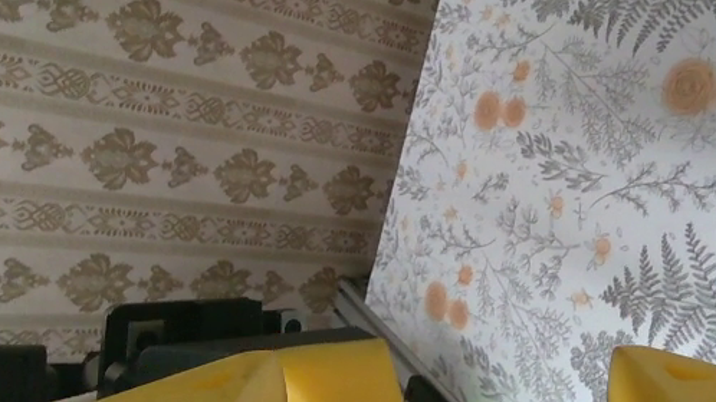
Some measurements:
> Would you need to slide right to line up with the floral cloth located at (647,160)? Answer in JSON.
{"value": true}
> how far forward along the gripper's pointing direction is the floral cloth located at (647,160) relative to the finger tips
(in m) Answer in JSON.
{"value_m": 0.291}
